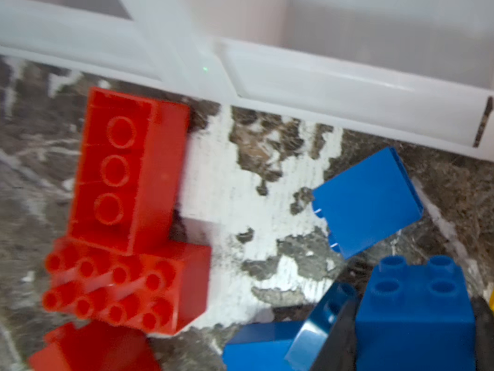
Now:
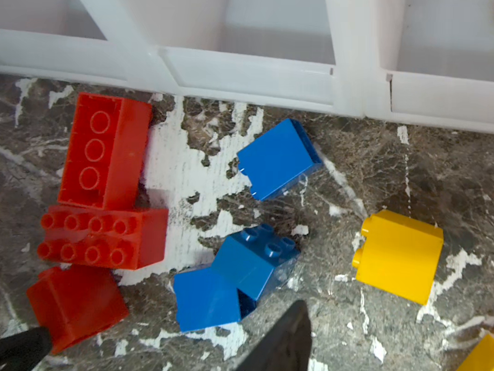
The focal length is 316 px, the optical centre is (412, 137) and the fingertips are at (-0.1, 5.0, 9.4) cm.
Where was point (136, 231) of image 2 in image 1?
[174, 285]
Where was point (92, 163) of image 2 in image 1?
[111, 188]
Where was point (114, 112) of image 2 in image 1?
[141, 120]
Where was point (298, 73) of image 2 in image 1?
[431, 98]
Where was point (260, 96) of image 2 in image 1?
[360, 121]
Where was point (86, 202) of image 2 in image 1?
[106, 243]
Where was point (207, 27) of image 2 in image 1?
[271, 7]
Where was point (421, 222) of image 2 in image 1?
out of view
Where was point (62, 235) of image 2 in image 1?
[74, 278]
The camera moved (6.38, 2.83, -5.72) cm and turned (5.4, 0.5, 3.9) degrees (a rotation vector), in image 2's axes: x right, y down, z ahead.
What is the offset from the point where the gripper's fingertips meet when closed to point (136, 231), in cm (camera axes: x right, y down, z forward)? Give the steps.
Same point in image 1: (174, 285)
Lens distortion: small
Corrected for the turn = (174, 285) rotated by (-5.4, -0.5, -3.9) degrees = (169, 342)
Disparity in y = 342 - 231 = 111 px
Pixels from centre = 342 - 137 = 205 px
Depth = (focal length * move down - pixels from centre * move ahead) / disparity = (316 * 2.83 - 205 * (-5.72)) / 111 = (894.28 - (-1172.6)) / 111 = 2066.88 / 111 = 18.6 cm
Right of the camera ~ -16.4 cm
Down from the camera ~ 5.2 cm
From the fingertips = (right, down, depth) - fingertips = (-16.4, 5.2, 18.6) - (-0.1, 5.0, 9.4) = (-16.3, 0.2, 9.2) cm
If I closed now, would that point be between the fingertips? no
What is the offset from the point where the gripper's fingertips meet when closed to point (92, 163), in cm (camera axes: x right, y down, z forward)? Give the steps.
Same point in image 1: (111, 188)
Lens distortion: small
Corrected for the turn = (111, 188) rotated by (-5.4, -0.5, -3.9) degrees = (104, 241)
Disparity in y = 241 - 163 = 78 px
Pixels from centre = 241 - 137 = 104 px
Depth = (focal length * move down - pixels from centre * move ahead) / disparity = (316 * 2.83 - 104 * (-5.72)) / 78 = (894.28 - (-594.88)) / 78 = 1489.16 / 78 = 19.1 cm
Right of the camera ~ -19.5 cm
Down from the camera ~ 1.5 cm
From the fingertips = (right, down, depth) - fingertips = (-19.5, 1.5, 19.1) - (-0.1, 5.0, 9.4) = (-19.4, -3.5, 9.7) cm
If I closed now, would that point be between the fingertips? no
